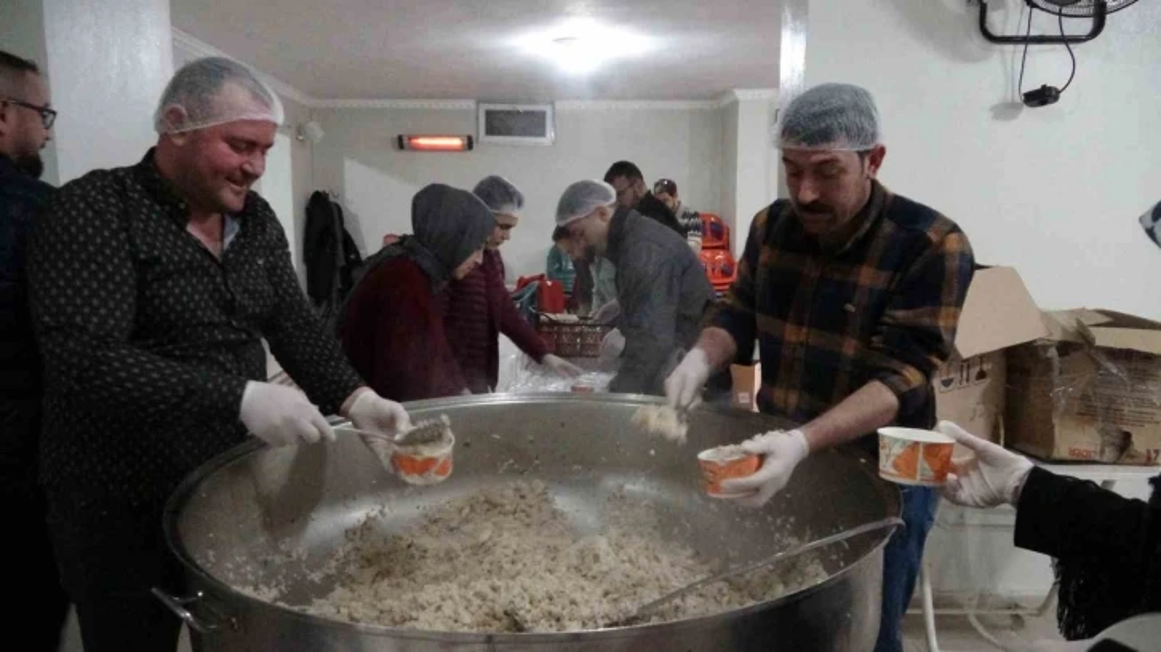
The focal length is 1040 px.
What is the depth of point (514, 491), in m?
1.88
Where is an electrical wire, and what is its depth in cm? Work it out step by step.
Location: (1025, 55)
Edges: (1019, 96), (1032, 8)
Size in pixels = √((1032 − 1019)² + (96 − 8)²) = 89 px
Physical size ≈ 20.8 cm
Depth = focal length × physical size ÷ size in pixels = 1040 × 20.8 ÷ 89 = 243.1 cm
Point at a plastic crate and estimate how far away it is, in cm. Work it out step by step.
Location: (571, 337)
Edges: (536, 331), (603, 339)
Size in pixels = √((603 − 536)² + (339 − 331)²) = 67 px
Physical size ≈ 22.7 cm
Depth = focal length × physical size ÷ size in pixels = 1040 × 22.7 ÷ 67 = 352.4 cm
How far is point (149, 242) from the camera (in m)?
1.53
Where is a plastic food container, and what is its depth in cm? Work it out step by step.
Location: (915, 456)
Edges: (880, 451), (950, 462)
Size in pixels = √((950 − 880)² + (462 − 451)²) = 71 px
Physical size ≈ 9.9 cm
Depth = focal length × physical size ÷ size in pixels = 1040 × 9.9 ÷ 71 = 145.0 cm
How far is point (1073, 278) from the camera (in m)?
2.56
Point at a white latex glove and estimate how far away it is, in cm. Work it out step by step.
Location: (282, 414)
Edges: (242, 398), (333, 437)
Size in pixels = √((333 − 242)² + (437 − 398)²) = 99 px
Physical size ≈ 14.1 cm
Depth = focal length × physical size ÷ size in pixels = 1040 × 14.1 ÷ 99 = 148.1 cm
